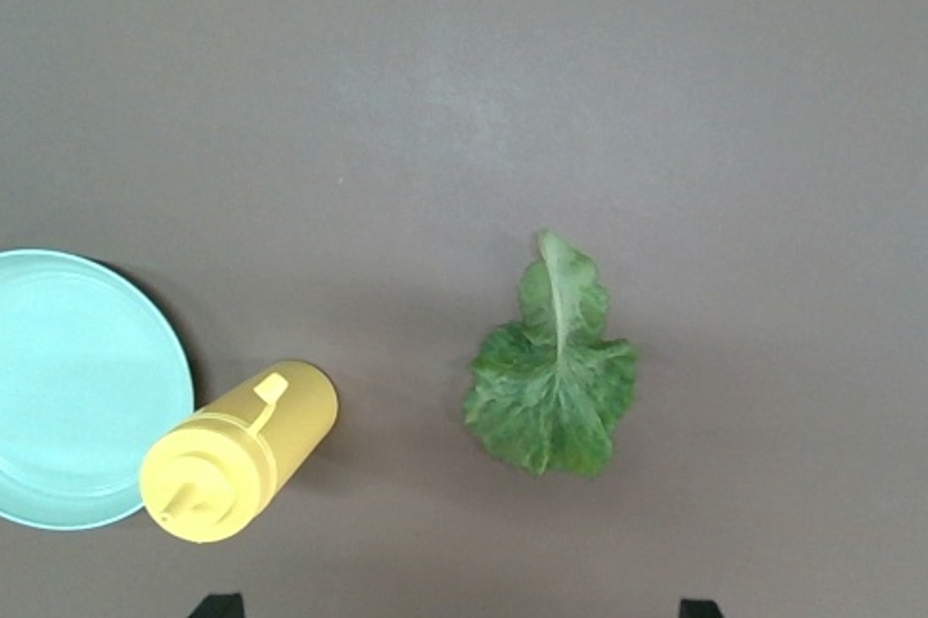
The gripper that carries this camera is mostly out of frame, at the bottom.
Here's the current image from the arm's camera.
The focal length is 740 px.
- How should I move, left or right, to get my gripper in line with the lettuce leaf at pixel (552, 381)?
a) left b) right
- b) right
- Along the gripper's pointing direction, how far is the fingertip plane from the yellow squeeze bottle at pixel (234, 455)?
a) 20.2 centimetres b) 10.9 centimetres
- a) 20.2 centimetres
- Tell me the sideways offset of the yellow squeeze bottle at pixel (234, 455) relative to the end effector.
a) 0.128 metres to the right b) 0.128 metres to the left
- b) 0.128 metres to the left
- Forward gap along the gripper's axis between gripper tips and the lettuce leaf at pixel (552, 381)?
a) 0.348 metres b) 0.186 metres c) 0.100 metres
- a) 0.348 metres
